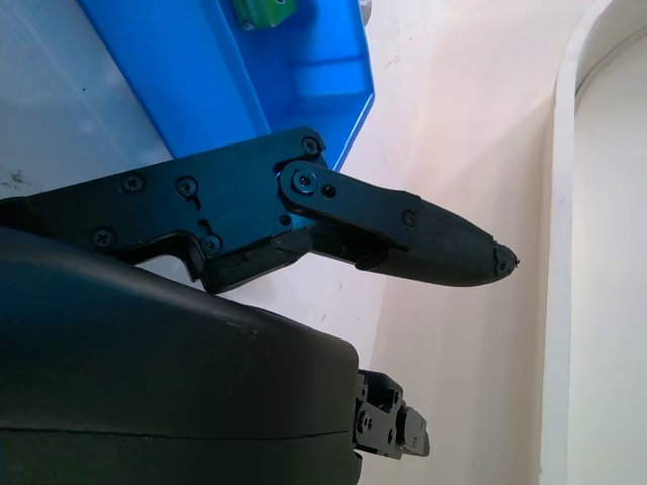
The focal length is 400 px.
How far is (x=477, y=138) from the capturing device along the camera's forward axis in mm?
588

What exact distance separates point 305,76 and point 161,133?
0.435 ft

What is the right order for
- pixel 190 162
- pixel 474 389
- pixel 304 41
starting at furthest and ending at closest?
pixel 474 389 → pixel 304 41 → pixel 190 162

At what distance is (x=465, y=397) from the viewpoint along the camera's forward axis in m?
0.433

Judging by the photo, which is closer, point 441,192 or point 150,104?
point 150,104

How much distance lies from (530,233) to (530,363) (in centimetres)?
16.3

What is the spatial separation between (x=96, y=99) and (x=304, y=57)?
159 mm

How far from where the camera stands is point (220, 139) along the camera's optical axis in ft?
0.663

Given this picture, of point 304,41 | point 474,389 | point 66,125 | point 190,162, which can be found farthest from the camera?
point 474,389

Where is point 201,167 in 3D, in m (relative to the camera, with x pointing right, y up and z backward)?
(-0.024, 0.014, -0.074)

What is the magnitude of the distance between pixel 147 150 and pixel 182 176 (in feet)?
0.512

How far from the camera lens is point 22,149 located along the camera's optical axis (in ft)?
0.505

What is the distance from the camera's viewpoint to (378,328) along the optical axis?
49.1cm

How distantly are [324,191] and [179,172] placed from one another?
0.091 feet

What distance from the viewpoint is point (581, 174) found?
55.3cm

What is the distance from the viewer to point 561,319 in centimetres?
33.6

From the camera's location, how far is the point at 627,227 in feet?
1.668

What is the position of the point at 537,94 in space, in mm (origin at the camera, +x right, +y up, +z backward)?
(309, 224, -592)

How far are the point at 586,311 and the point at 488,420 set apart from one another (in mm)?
193

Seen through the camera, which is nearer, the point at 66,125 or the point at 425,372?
the point at 66,125

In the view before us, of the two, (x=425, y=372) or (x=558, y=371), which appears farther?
(x=425, y=372)

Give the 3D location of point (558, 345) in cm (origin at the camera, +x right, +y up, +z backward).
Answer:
(18.8, -8.4, -32.6)

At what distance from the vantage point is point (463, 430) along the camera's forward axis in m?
0.420
